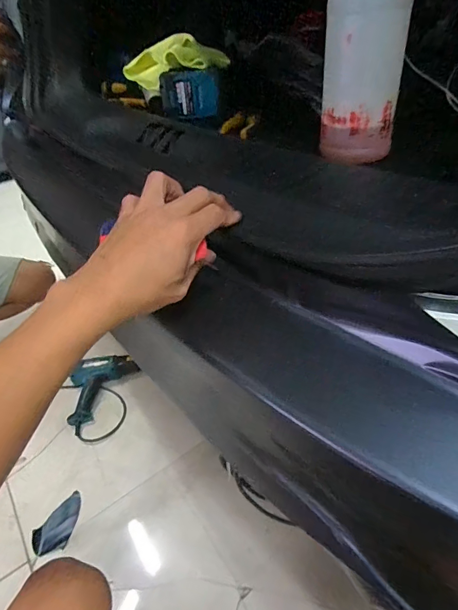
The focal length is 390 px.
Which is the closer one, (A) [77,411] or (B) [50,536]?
(B) [50,536]

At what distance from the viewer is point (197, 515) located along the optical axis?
2.913 ft

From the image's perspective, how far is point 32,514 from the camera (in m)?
0.91

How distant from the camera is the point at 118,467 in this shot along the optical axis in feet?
3.25

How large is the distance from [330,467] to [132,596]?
628 millimetres

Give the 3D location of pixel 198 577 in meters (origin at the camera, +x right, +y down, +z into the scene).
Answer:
(-0.061, 0.548, 0.790)

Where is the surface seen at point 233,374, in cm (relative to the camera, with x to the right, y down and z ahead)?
(0.4, 5.6, 31.6)

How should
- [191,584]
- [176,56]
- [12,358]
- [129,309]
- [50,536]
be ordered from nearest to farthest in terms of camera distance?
[12,358], [129,309], [176,56], [191,584], [50,536]

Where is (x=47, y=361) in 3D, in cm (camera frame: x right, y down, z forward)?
(-11.6, 3.6, 25.1)

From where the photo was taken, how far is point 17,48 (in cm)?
94.0

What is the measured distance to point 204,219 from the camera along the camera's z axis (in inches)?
11.89

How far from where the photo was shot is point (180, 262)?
0.29 m

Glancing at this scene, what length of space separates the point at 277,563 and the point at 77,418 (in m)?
0.64

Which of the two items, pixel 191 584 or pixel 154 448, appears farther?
pixel 154 448

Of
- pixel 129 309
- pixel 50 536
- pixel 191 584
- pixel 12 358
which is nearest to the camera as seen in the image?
pixel 12 358

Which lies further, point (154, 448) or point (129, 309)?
point (154, 448)

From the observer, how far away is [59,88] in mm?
935

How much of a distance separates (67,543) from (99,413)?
329 mm

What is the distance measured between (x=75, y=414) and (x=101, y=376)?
0.419ft

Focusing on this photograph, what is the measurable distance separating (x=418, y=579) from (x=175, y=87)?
2.472 ft

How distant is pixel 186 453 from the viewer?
987mm

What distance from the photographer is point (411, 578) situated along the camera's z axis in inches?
11.65

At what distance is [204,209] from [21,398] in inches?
7.24
